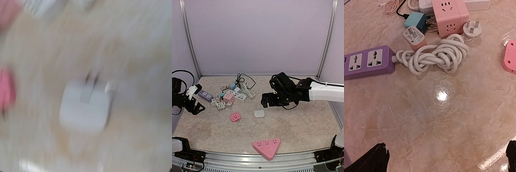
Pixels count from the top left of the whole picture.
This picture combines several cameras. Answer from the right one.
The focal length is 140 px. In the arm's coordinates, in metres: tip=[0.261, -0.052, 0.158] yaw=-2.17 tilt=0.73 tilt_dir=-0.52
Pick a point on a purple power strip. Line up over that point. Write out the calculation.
Purple power strip: pixel (362, 62)
Going straight down, the gripper lands at: (452, 132)
Gap right in the picture ~ -0.171 m
Gap up in the picture ~ 0.129 m
Picture right, in the arm's axes = (cos(yaw), sin(yaw)) = (cos(-2.17), sin(-2.17)) = (-0.564, -0.826)
Picture up, in the arm's axes = (-sin(yaw), cos(yaw)) = (0.826, -0.564)
Move = gap right * picture right + gap up * picture up = -0.171 * (-0.564, -0.826) + 0.129 * (0.826, -0.564) = (0.203, 0.068) m
New position = tip + move = (0.261, -0.052) + (0.203, 0.068) = (0.464, 0.016) m
Length of the move = sqrt(0.203**2 + 0.068**2) = 0.214 m
Lined up to begin with (within 0.02 m)? 0.214 >= 0.02, so no
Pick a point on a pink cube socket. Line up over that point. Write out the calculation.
Pink cube socket: pixel (449, 10)
Going straight down, the gripper lands at: (452, 132)
Gap right in the picture ~ 0.005 m (measured in the arm's xy plane; from this camera angle, the point appears left of the landing spot)
Gap up in the picture ~ 0.204 m
Picture right, in the arm's axes = (cos(yaw), sin(yaw)) = (cos(-2.17), sin(-2.17)) = (-0.564, -0.826)
Picture up, in the arm's axes = (-sin(yaw), cos(yaw)) = (0.826, -0.564)
Move = gap right * picture right + gap up * picture up = 0.005 * (-0.564, -0.826) + 0.204 * (0.826, -0.564) = (0.166, -0.119) m
New position = tip + move = (0.261, -0.052) + (0.166, -0.119) = (0.427, -0.171) m
Length of the move = sqrt(0.166**2 + (-0.119)**2) = 0.204 m
Lined up to begin with (within 0.02 m)? 0.204 >= 0.02, so no
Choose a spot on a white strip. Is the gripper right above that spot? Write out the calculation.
White strip: pixel (477, 2)
Going straight down, the gripper lands at: (452, 132)
Gap right in the picture ~ 0.065 m
Gap up in the picture ~ 0.258 m
Picture right, in the arm's axes = (cos(yaw), sin(yaw)) = (cos(-2.17), sin(-2.17)) = (-0.564, -0.826)
Picture up, in the arm's axes = (-sin(yaw), cos(yaw)) = (0.826, -0.564)
Move = gap right * picture right + gap up * picture up = 0.065 * (-0.564, -0.826) + 0.258 * (0.826, -0.564) = (0.176, -0.199) m
New position = tip + move = (0.261, -0.052) + (0.176, -0.199) = (0.437, -0.251) m
Length of the move = sqrt(0.176**2 + (-0.199)**2) = 0.266 m
Lined up (within 0.02 m)? 0.266 >= 0.02, so no
